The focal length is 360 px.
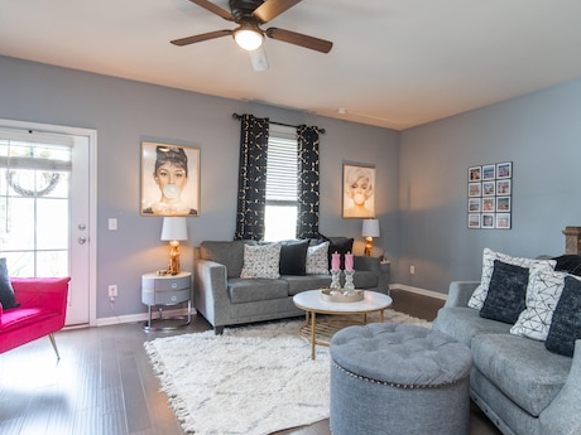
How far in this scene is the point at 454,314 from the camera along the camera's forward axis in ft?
7.70

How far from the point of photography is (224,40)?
3100mm

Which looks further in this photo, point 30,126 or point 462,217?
point 462,217

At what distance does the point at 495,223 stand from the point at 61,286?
4.60 meters

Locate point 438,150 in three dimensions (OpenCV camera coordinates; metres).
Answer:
(2.20, -0.98, 5.12)

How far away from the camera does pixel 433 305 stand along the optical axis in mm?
4516

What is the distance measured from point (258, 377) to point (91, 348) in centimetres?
165

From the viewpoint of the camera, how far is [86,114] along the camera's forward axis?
12.7 ft

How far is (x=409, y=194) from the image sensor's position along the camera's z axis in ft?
18.4

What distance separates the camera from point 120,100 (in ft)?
13.1

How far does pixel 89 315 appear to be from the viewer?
12.6 ft

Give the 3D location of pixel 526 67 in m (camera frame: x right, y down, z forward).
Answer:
(2.28, -1.44, 3.33)

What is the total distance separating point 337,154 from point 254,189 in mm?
1468

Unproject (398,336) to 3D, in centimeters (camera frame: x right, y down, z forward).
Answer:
(61, 67, 193)

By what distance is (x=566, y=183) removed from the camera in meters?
3.63

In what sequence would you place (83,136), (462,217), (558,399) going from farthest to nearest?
(462,217)
(83,136)
(558,399)

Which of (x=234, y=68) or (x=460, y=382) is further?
(x=234, y=68)

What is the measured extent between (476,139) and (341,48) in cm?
252

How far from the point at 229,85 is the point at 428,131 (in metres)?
3.04

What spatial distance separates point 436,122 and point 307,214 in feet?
7.80

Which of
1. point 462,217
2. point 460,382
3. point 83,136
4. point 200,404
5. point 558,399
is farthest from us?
point 462,217

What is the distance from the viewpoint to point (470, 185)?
4650 millimetres
